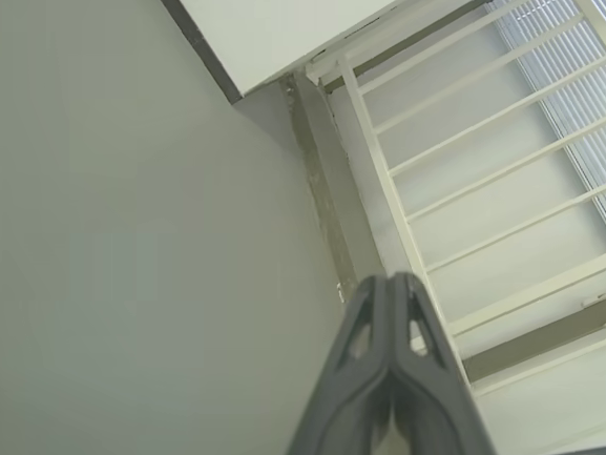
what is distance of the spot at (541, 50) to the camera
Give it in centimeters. ~141.2 cm.
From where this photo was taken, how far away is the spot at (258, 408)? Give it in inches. ~37.8 in.
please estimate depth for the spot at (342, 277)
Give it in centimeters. ~139.7 cm.
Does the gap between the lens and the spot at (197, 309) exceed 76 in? Nope.
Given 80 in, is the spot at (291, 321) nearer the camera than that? Yep.
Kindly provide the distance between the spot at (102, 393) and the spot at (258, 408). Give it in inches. ~12.2 in.
